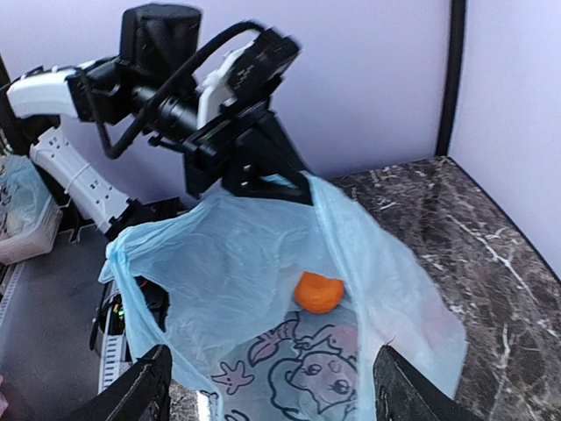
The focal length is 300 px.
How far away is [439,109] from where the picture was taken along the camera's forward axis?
2.214ft

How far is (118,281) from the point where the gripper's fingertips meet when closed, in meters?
0.141

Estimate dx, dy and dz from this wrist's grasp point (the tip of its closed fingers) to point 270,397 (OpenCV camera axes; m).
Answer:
(-0.003, 0.197, 0.254)

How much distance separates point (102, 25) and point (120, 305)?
0.542 m

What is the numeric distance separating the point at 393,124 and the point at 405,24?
0.250m

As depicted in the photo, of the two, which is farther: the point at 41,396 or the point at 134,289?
the point at 41,396

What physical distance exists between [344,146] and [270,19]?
13.61 inches

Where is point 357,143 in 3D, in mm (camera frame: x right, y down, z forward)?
(207, -165, 703)

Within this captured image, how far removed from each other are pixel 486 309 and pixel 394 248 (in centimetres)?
33.1

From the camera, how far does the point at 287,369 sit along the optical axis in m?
0.378

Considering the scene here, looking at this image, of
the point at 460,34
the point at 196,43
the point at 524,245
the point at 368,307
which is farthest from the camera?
the point at 460,34

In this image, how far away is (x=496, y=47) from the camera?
0.444m

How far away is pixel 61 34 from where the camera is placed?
0.432 m

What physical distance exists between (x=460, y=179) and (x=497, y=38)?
34.5cm

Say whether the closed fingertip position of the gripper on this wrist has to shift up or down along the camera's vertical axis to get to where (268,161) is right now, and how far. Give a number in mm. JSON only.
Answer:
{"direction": "up", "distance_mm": 89}

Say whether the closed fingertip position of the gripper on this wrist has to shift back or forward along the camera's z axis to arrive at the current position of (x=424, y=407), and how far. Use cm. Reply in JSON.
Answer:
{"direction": "back", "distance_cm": 3.7}

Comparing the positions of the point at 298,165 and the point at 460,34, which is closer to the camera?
the point at 298,165

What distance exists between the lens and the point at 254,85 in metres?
0.179

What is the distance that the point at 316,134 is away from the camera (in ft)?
2.199

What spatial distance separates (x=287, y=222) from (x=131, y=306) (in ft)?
0.524

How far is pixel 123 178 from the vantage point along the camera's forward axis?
2.195ft

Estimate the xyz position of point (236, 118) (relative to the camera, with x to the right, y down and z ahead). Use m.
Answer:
(-0.029, -0.072, 0.227)

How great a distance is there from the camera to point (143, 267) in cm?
22.4

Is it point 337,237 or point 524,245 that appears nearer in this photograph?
point 337,237

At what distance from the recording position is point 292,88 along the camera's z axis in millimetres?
592

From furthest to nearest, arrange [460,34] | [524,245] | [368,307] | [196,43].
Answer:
[460,34]
[524,245]
[196,43]
[368,307]

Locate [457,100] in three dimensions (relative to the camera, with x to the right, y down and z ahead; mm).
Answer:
(472, -282, 632)
